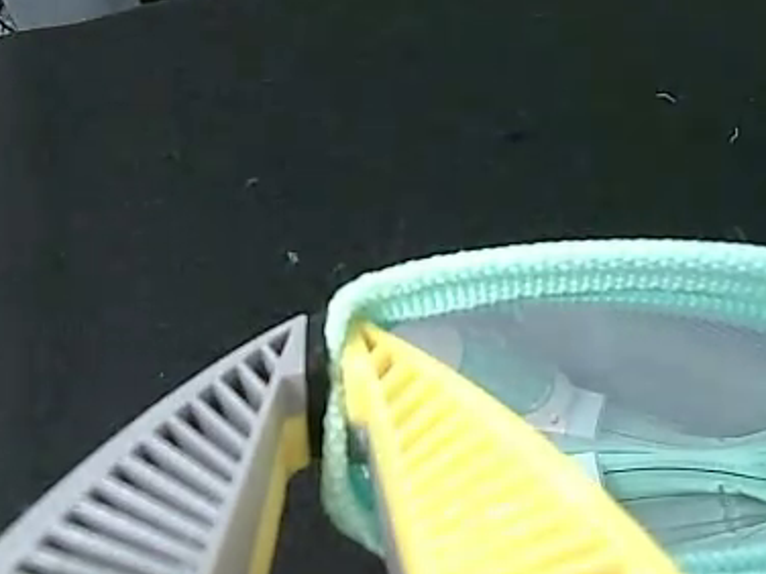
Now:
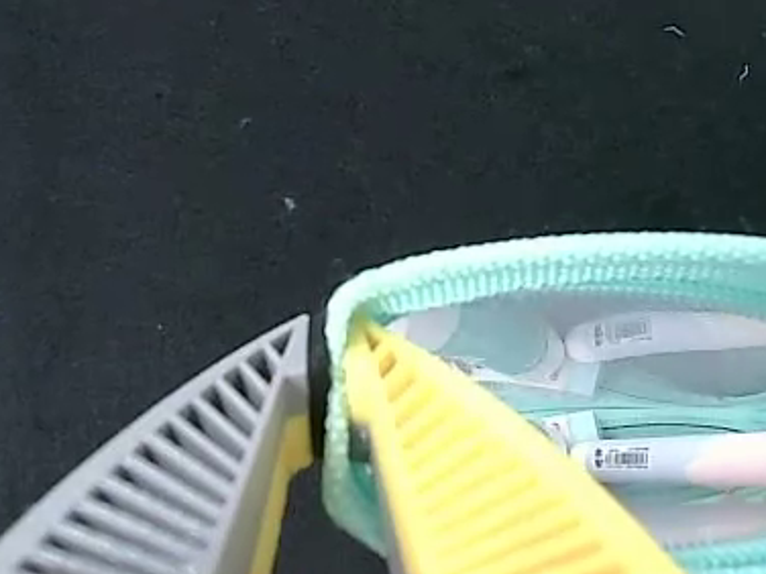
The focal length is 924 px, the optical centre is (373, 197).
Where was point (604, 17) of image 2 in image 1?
[598, 84]
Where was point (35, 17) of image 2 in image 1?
[54, 84]
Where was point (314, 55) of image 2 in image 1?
[320, 119]
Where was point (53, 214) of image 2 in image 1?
[62, 268]
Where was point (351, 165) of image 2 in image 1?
[354, 222]
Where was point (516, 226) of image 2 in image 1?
hidden
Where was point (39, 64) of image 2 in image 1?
[56, 127]
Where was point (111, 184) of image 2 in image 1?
[119, 239]
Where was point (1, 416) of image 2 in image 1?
out of view
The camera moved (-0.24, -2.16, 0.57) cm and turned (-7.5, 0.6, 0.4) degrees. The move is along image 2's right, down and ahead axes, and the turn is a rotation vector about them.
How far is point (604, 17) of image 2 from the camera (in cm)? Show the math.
In image 1: (598, 84)
Lens distortion: small
Corrected for the turn = (598, 84) rotated by (7.5, -0.6, -0.4) degrees = (592, -43)
Disparity in y = -43 - 17 = -60 px
Pixels from centre = -43 - 197 = -240 px
Depth = (focal length * move down - pixels from centre * move ahead) / disparity = (924 * (-2.16) - (-240) * 0.57) / (-60) = (-1995.84 - (-136.8)) / (-60) = -1859.04 / (-60) = 31.0 cm
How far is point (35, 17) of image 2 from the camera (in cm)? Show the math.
In image 1: (54, 84)
Lens distortion: small
Corrected for the turn = (54, 84) rotated by (7.5, -0.6, -0.4) degrees = (34, -40)
Disparity in y = -40 - 17 = -57 px
Pixels from centre = -40 - 197 = -237 px
Depth = (focal length * move down - pixels from centre * move ahead) / disparity = (924 * (-2.16) - (-237) * 0.57) / (-57) = (-1995.84 - (-135.09)) / (-57) = -1860.75 / (-57) = 32.6 cm
